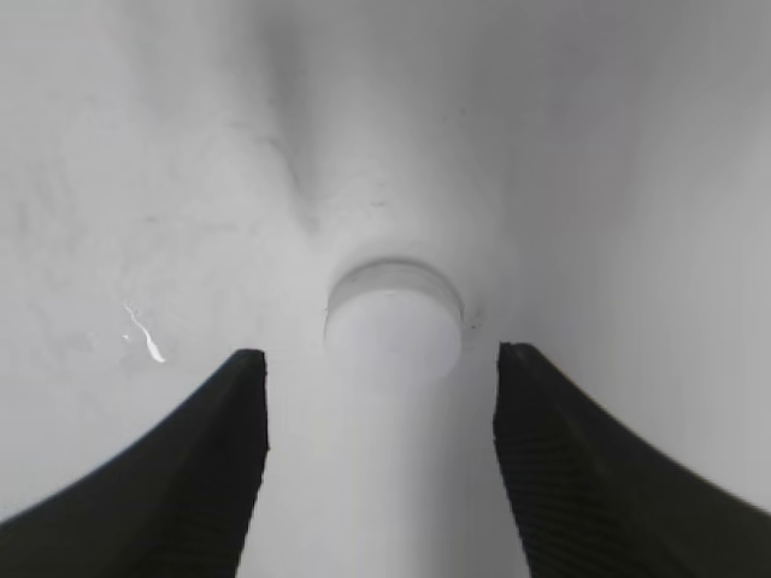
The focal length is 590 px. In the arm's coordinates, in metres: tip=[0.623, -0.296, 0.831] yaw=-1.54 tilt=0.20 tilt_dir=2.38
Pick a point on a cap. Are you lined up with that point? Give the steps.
Cap: at (394, 328)
Spot straight below the gripper: (402, 278)
Offset right in the picture ≈ -0.001 m
Offset up in the picture ≈ -0.014 m
Picture right, in the arm's axes = (cos(yaw), sin(yaw)) = (cos(-1.54), sin(-1.54)) = (0.031, -1.000)
Picture up, in the arm's axes = (-sin(yaw), cos(yaw)) = (1.000, 0.031)
Move = offset right × picture right + offset up × picture up = -0.001 × (0.031, -1.000) + (-0.014) × (1.000, 0.031) = (-0.014, 0.001) m
Goal = tip + move = (0.623, -0.296) + (-0.014, 0.001) = (0.609, -0.295) m
Length of the move = √((-0.014)² + 0.001²) = 0.014 m
Lined up (within 0.02 m)? 0.014 < 0.02, so yes
